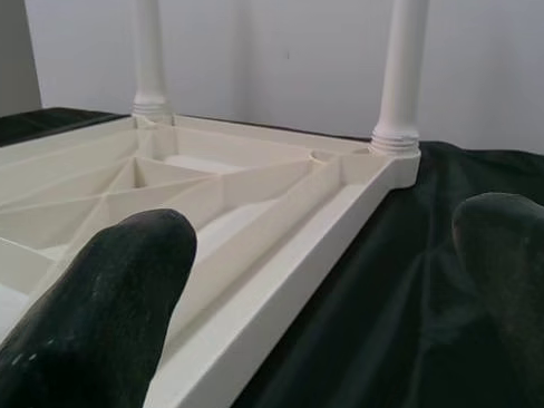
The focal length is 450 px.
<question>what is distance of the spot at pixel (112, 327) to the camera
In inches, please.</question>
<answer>I'd estimate 2.6in.</answer>
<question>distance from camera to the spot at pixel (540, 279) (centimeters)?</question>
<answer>Its depth is about 7.0cm.</answer>
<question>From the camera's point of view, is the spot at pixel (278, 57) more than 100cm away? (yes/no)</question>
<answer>no</answer>
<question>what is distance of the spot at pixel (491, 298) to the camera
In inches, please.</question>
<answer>The spot at pixel (491, 298) sits about 3.5in away.</answer>
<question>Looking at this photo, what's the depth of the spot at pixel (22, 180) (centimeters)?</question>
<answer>Around 41.9cm.</answer>
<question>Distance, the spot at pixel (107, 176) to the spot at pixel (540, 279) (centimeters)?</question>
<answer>About 40.2cm apart.</answer>
